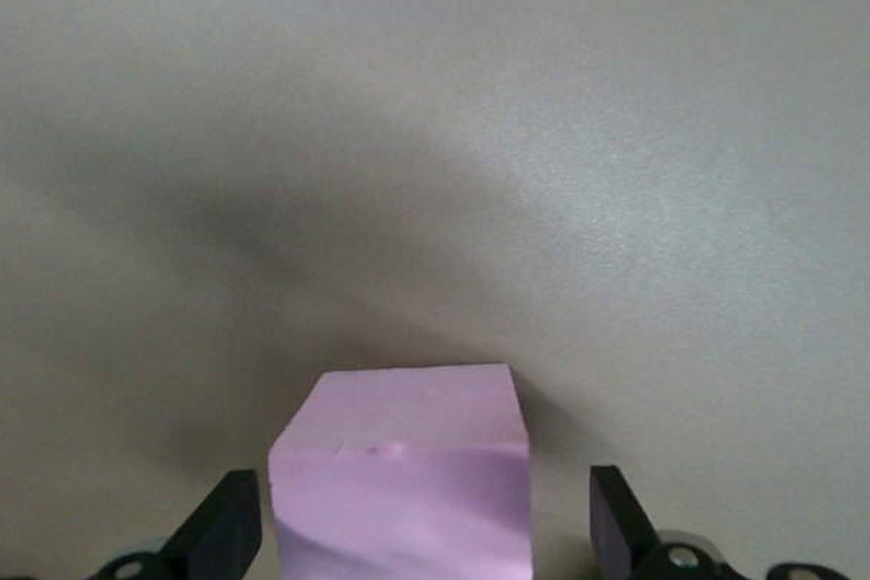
* **distance from camera to the pink block at (400,500):** 126 mm
* **side offset the pink block at (400,500):** 4 mm to the left
